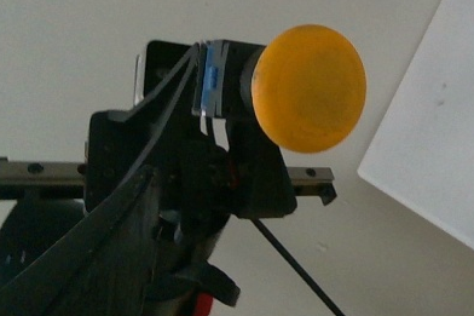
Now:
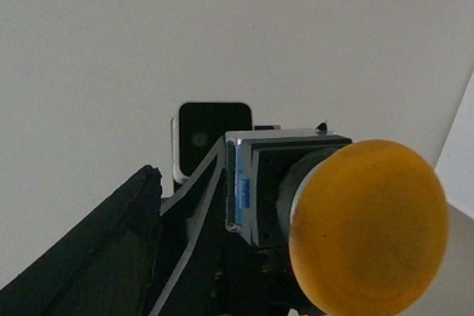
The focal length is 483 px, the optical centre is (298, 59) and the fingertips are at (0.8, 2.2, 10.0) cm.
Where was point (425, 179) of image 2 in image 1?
[351, 58]
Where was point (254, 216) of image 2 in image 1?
[220, 93]
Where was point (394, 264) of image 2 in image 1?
[324, 112]
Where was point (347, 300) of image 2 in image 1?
[288, 128]
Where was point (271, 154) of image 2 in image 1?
[238, 45]
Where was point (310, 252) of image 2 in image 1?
[267, 87]
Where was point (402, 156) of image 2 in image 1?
[336, 36]
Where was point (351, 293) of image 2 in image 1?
[292, 123]
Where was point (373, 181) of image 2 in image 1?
[315, 49]
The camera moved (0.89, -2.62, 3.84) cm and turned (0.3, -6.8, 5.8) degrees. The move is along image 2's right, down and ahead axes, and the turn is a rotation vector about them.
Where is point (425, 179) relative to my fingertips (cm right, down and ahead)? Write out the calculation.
Match in image 1: (351, 58)
Lens distortion: small
Without the rotation = (351, 58) rotated by (-0.3, 6.8, -5.8) degrees = (410, 52)
Parallax in y = 52 - 179 = -127 px
Pixels from centre = 52 - 59 = -7 px
Depth = (focal length * move down - pixels from centre * move ahead) / parallax = (483 * (-2.62) - (-7) * 3.84) / (-127) = (-1265.46 - (-26.88)) / (-127) = -1238.58 / (-127) = 9.8 cm
Right of the camera = (x - centre x) * depth / focal length = (425 - 298) * 9.8 / 483 = 2.6 cm
Down from the camera = (y - centre y) * depth / focal length = (179 - 59) * 9.8 / 483 = 2.4 cm
From the fingertips = (right, down, depth) - fingertips = (2.6, 2.4, 9.8) - (0.8, 2.2, 10.0) = (1.8, 0.2, -0.2) cm
Between the fingers? yes
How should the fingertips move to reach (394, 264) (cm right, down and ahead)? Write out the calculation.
Match in image 1: (324, 112)
Lens distortion: small
Without the rotation = (324, 112) rotated by (-0.3, 6.8, -5.8) degrees = (388, 109)
Parallax in y = 109 - 264 = -155 px
Pixels from centre = 109 - 59 = 50 px
Depth = (focal length * move down - pixels from centre * move ahead) / parallax = (483 * (-2.62) - 50 * 3.84) / (-155) = (-1265.46 - 192) / (-155) = -1457.46 / (-155) = 9.4 cm
Right of the camera = (x - centre x) * depth / focal length = (394 - 298) * 9.4 / 483 = 1.9 cm
Down from the camera = (y - centre y) * depth / focal length = (264 - 59) * 9.4 / 483 = 4.0 cm
From the fingertips = (right, down, depth) - fingertips = (1.9, 4.0, 9.4) - (0.8, 2.2, 10.0) = (1.1, 1.8, -0.6) cm
Between the fingers? maybe
